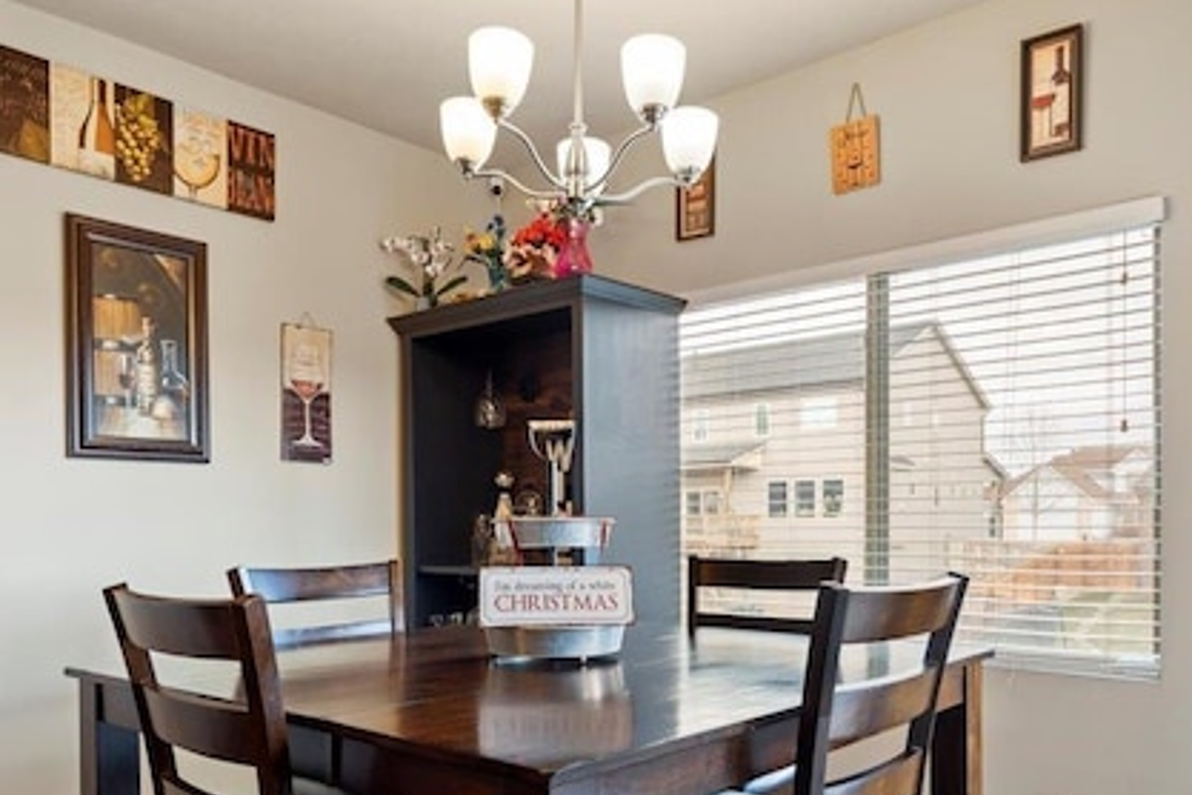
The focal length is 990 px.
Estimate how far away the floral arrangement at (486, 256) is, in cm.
336.7
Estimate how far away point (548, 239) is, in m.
3.082
